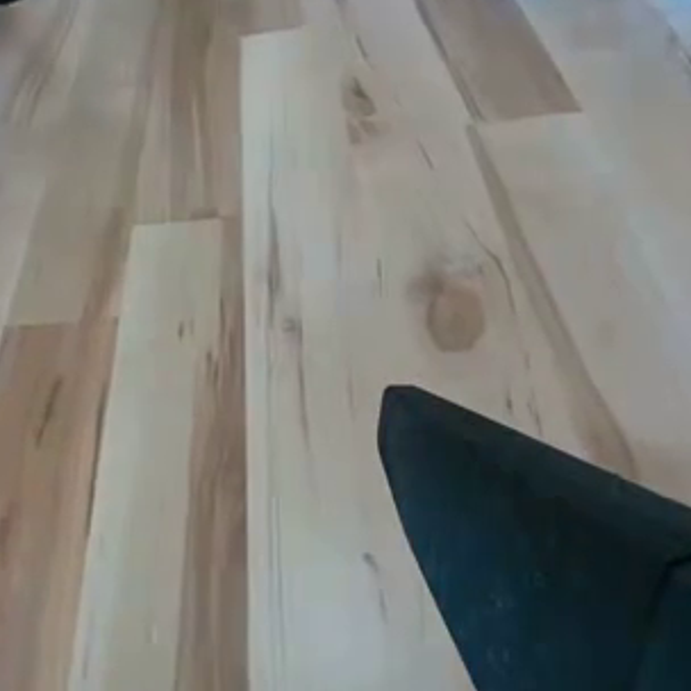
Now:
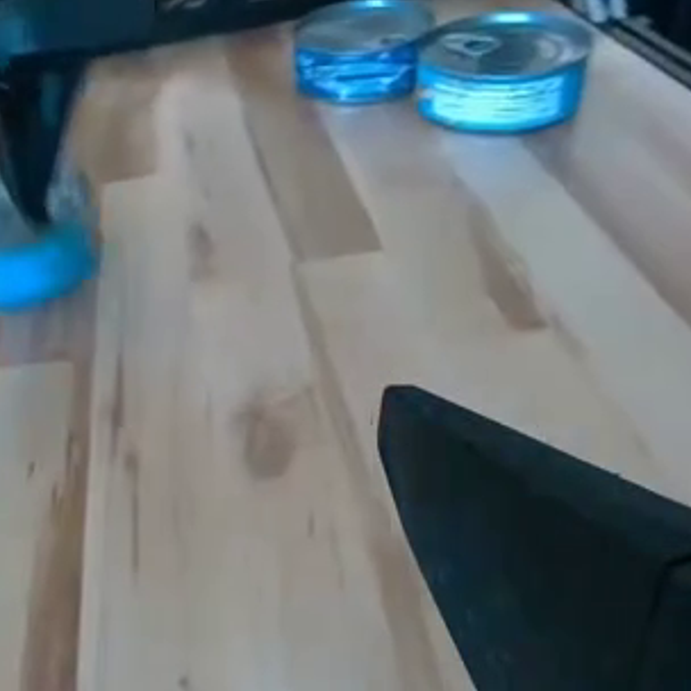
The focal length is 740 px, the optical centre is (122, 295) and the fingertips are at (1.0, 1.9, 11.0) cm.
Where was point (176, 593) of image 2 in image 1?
[354, 466]
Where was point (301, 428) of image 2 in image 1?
[490, 299]
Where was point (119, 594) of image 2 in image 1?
[289, 465]
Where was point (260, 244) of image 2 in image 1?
[429, 103]
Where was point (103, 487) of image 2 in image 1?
[262, 353]
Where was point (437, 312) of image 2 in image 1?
[653, 182]
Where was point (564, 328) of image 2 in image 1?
out of view
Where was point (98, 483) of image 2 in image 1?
[257, 348]
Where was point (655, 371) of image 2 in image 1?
out of view
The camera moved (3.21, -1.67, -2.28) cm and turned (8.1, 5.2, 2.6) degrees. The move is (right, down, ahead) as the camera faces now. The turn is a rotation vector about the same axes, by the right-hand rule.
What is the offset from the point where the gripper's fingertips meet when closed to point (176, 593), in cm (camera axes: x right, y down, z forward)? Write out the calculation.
Same point in image 1: (354, 466)
Lens distortion: small
Corrected for the turn = (354, 466) rotated by (-8.1, -5.2, -2.6) degrees = (300, 565)
Disparity in x = 300 − 176 = 124 px
Pixels from centre = 300 − 122 = 178 px
Depth = (focal length × move right − pixels from centre × move ahead) ÷ disparity = (740 × 3.21 − 178 × (-2.28)) ÷ 124 = (2375.4 − (-405.84)) ÷ 124 = 2781.24 ÷ 124 = 22.4 cm
Right of the camera = (x − centre x) × depth ÷ focal length = (176 − 122) × 22.4 ÷ 740 = 1.6 cm
Down from the camera = (y − centre y) × depth ÷ focal length = (593 − 295) × 22.4 ÷ 740 = 9.0 cm
Offset = (right, down, depth) − fingertips = (1.6, 9.0, 22.4) − (1.0, 1.9, 11.0) = (0.6, 7.1, 11.4) cm
Would closing now pinch that exact spot? no
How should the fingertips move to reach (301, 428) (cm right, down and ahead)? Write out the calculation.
Same point in image 1: (490, 299)
Lens distortion: small
Corrected for the turn = (490, 299) rotated by (-8.1, -5.2, -2.6) degrees = (415, 387)
Disparity in x = 415 − 301 = 114 px
Pixels from centre = 415 − 122 = 293 px
Depth = (focal length × move right − pixels from centre × move ahead) ÷ disparity = (740 × 3.21 − 293 × (-2.28)) ÷ 114 = (2375.4 − (-668.04)) ÷ 114 = 3043.44 ÷ 114 = 26.7 cm
Right of the camera = (x − centre x) × depth ÷ focal length = (301 − 122) × 26.7 ÷ 740 = 6.5 cm
Down from the camera = (y − centre y) × depth ÷ focal length = (428 − 295) × 26.7 ÷ 740 = 4.8 cm
Offset = (right, down, depth) − fingertips = (6.5, 4.8, 26.7) − (1.0, 1.9, 11.0) = (5.5, 2.9, 15.7) cm
Would closing now pinch that exact spot? no
